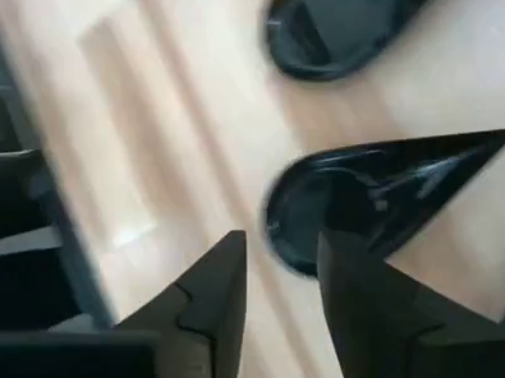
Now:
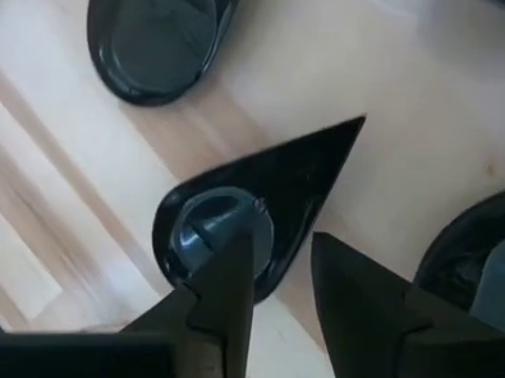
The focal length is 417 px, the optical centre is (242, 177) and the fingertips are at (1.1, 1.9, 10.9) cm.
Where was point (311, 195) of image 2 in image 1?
[436, 191]
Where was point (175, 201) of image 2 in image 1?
[295, 170]
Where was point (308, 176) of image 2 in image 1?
[437, 174]
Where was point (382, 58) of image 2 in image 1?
out of view
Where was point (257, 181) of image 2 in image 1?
[382, 169]
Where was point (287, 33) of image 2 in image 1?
[450, 45]
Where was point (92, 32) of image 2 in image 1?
[273, 1]
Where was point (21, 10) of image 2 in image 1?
out of view
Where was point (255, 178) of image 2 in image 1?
[380, 165]
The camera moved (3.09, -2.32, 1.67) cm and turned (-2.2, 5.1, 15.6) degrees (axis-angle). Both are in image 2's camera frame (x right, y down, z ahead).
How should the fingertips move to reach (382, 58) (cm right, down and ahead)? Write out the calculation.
Same point in image 1: out of view, so can't triangulate
Depth ≈ 12.5 cm
Right of the camera = (x − centre x) × depth ÷ focal length = (382 − 242) × 12.5 ÷ 417 = 4.2 cm
Down from the camera = (y − centre y) × depth ÷ focal length = (58 − 177) × 12.5 ÷ 417 = -3.6 cm
From the fingertips = (right, down, depth) − fingertips = (4.2, -3.6, 12.5) − (1.1, 1.9, 10.9) = (3.1, -5.5, 1.6) cm
Is that point where the fingertips would close? no
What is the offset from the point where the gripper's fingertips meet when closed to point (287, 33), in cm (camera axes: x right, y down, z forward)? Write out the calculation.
Same point in image 1: (450, 45)
Lens distortion: small
Corrected for the turn = (450, 45) rotated by (2.2, -5.1, -15.6) degrees = (365, -13)
Parallax in x = 365 − 287 = 78 px
Pixels from centre = 365 − 242 = 123 px
Depth = (focal length × move right − pixels from centre × move ahead) ÷ parallax = (417 × 3.09 − 123 × 1.67) ÷ 78 = (1288.53 − 205.41) ÷ 78 = 1083.12 ÷ 78 = 13.9 cm
Right of the camera = (x − centre x) × depth ÷ focal length = (287 − 242) × 13.9 ÷ 417 = 1.5 cm
Down from the camera = (y − centre y) × depth ÷ focal length = (33 − 177) × 13.9 ÷ 417 = -4.8 cm
From the fingertips = (right, down, depth) − fingertips = (1.5, -4.8, 13.9) − (1.1, 1.9, 10.9) = (0.4, -6.7, 3.0) cm
Is that point where the fingertips would close? no
